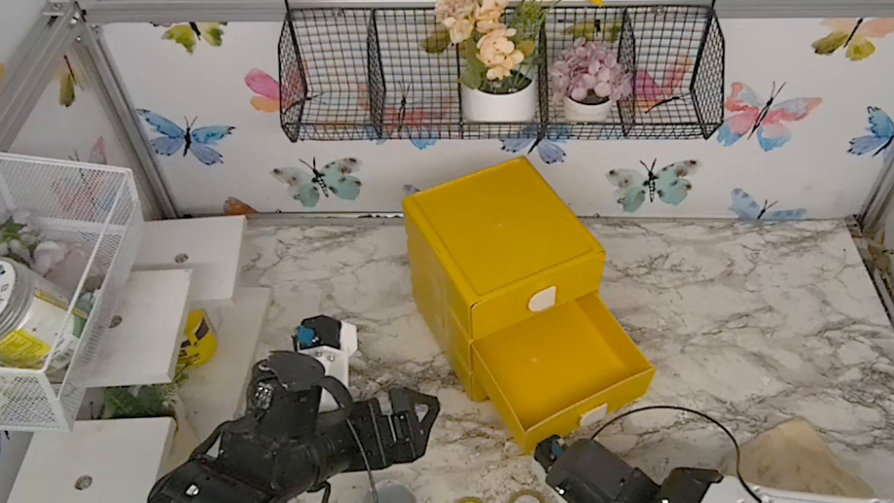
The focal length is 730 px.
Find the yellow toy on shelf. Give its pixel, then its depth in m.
(200, 343), 1.002 m
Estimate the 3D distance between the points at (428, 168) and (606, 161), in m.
0.290
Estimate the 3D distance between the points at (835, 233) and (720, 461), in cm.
49.8
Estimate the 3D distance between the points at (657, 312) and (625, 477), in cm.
47.9
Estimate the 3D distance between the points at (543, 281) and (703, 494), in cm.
33.7
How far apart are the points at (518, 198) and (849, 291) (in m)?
0.573
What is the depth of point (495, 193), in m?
0.968
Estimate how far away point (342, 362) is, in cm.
68.3
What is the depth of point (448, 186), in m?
0.973
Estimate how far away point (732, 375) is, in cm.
105.0
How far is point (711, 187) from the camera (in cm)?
123.5
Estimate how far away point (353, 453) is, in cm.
65.9
